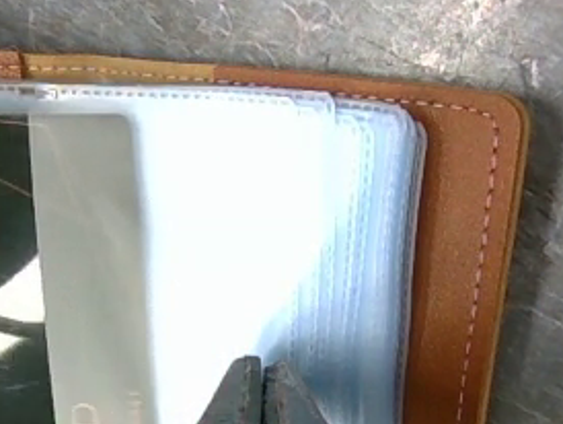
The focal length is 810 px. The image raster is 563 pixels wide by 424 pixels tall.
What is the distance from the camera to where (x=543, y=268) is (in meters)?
0.129

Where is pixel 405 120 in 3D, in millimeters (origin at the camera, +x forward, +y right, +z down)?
(129, 20, -14)

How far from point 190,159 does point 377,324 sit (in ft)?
0.144

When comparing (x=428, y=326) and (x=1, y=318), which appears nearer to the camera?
(x=428, y=326)

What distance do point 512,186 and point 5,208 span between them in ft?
0.307

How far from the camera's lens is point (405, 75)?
136mm

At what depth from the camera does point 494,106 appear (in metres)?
0.127

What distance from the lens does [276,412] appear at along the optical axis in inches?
4.47

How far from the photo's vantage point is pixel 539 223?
0.128 m

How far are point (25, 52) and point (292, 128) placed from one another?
70 millimetres

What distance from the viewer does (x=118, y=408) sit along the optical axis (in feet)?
0.535

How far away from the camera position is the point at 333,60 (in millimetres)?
142

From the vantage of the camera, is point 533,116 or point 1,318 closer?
point 533,116

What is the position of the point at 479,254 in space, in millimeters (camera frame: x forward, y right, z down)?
(130, 32, 7)

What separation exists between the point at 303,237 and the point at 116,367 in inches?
1.98

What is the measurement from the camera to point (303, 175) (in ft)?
0.450

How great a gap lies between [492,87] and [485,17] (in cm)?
1.1

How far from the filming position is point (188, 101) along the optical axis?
0.143 meters

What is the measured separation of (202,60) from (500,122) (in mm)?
58

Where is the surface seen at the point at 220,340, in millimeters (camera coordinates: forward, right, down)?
(152, -12, 25)
